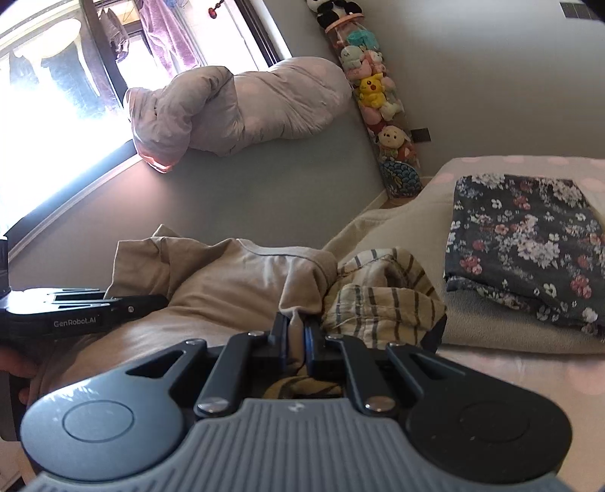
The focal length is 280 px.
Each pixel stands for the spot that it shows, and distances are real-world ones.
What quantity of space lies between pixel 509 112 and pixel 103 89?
6.387ft

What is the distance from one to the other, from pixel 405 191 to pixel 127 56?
2190mm

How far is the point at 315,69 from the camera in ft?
3.832

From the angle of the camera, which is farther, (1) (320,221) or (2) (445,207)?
(1) (320,221)

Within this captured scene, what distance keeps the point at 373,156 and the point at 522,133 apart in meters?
0.968

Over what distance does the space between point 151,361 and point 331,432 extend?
0.055 m

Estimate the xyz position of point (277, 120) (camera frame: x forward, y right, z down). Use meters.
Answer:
(1.074, -0.078, -0.561)

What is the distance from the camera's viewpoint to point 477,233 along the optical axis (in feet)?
1.044

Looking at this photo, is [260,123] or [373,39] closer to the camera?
[260,123]

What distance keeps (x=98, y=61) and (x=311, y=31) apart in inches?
46.11

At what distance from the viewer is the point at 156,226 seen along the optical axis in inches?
38.07

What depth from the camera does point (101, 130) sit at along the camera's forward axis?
0.867 m

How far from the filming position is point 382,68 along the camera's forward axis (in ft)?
4.238

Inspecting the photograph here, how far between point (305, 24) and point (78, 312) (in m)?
1.779

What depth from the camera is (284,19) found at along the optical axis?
116.1 centimetres

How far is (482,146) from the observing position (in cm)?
129.3

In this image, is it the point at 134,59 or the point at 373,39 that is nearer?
the point at 373,39

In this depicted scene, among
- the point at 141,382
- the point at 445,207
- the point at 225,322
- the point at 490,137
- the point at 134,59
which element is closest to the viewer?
the point at 141,382

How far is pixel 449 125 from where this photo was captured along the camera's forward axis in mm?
1366

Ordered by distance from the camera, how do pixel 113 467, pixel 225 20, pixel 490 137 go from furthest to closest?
pixel 225 20
pixel 490 137
pixel 113 467

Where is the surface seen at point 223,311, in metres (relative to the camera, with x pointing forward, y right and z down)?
(0.175, -0.047, 0.035)

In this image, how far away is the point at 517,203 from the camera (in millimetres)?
323

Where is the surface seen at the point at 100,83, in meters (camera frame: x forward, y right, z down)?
(0.808, -0.820, -0.727)
